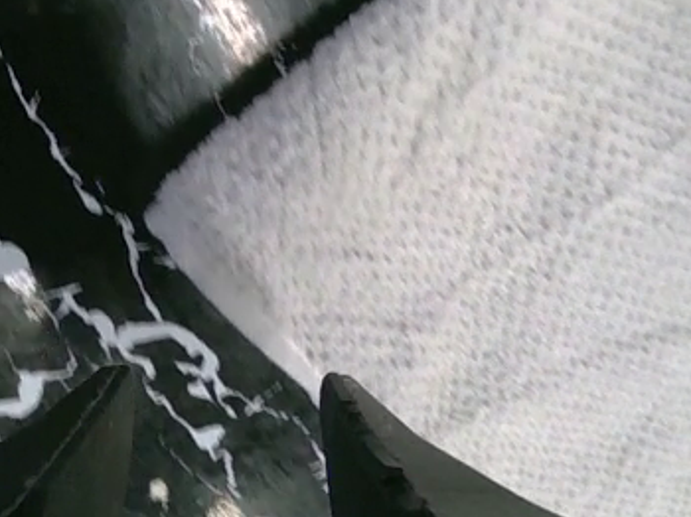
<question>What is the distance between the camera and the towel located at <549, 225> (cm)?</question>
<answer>~20.5 cm</answer>
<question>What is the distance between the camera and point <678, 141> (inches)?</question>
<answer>~8.3 in</answer>
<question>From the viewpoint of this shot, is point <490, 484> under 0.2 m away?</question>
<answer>yep</answer>
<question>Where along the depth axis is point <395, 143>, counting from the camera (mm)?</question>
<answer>~174 mm</answer>
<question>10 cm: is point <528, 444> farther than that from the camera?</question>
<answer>yep</answer>
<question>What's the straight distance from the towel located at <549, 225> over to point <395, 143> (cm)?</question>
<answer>~5.4 cm</answer>
